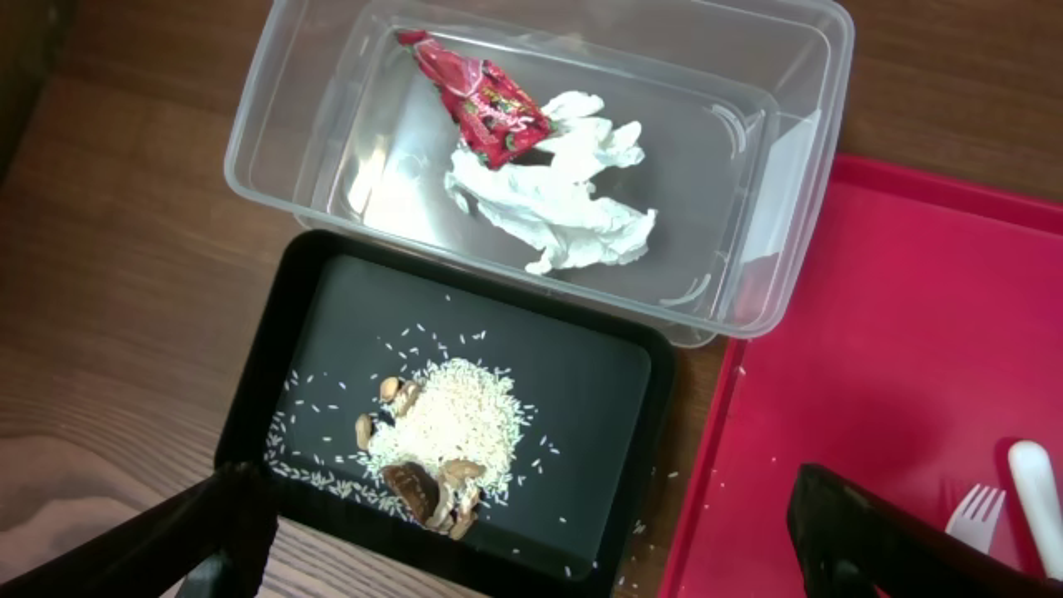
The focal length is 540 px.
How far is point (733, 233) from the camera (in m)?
0.37
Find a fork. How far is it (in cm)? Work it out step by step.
Position in the image: (972, 522)
Opposite edges: (955, 509), (995, 522)
Size in the image = sqrt((995 - 955)^2 + (522 - 509)^2) = 42 px
True size: about 2.5 cm
Distance = focal length * true size / size in the image = 540 * 2.5 / 42 = 32.1 cm
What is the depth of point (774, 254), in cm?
28.1
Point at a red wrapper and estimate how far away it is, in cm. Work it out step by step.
Position in the image: (500, 118)
Opposite edges: (445, 107), (495, 66)
Size in the image = sqrt((495 - 445)^2 + (107 - 66)^2) = 65 px
True size: about 4.6 cm
Distance = focal length * true size / size in the image = 540 * 4.6 / 65 = 38.2 cm
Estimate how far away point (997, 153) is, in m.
0.36
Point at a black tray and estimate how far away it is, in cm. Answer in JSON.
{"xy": [588, 362], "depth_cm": 37.2}
